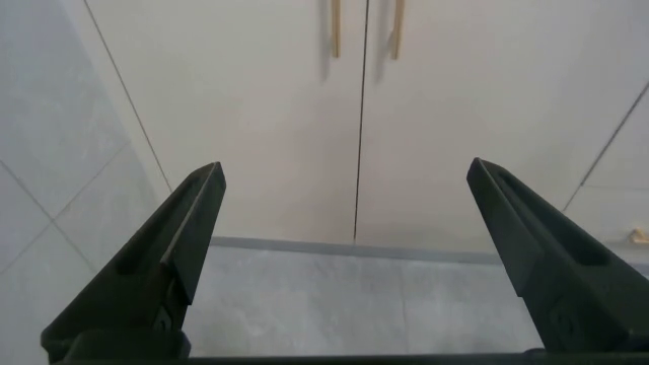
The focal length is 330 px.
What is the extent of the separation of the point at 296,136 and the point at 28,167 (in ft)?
1.264

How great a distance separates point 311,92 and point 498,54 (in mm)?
280

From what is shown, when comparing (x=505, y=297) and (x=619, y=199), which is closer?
(x=619, y=199)

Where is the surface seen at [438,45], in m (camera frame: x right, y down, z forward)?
(0.163, -0.202, 0.468)

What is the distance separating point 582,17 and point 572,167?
26.7cm

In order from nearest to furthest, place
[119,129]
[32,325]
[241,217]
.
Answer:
1. [32,325]
2. [119,129]
3. [241,217]

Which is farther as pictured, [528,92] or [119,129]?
[119,129]

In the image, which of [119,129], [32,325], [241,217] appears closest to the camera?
[32,325]

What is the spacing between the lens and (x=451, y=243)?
0.744 m

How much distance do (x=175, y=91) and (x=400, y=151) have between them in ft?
1.303

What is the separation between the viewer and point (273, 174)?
2.130 ft

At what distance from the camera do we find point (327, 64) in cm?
49.8

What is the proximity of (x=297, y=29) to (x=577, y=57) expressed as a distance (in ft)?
1.316

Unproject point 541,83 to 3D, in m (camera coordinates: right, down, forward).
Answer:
(0.327, -0.156, 0.493)

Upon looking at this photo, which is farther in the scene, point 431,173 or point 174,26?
point 431,173

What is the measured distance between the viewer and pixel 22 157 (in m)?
0.431

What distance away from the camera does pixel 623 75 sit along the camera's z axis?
18.79 inches

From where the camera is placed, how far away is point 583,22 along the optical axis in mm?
435

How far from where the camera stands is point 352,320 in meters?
0.745

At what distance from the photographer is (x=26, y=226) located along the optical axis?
44.2 centimetres

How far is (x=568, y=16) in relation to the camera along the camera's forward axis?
1.415 ft

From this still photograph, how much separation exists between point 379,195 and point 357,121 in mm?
175

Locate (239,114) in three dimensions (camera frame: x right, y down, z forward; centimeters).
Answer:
(-14.5, -12.5, 56.6)
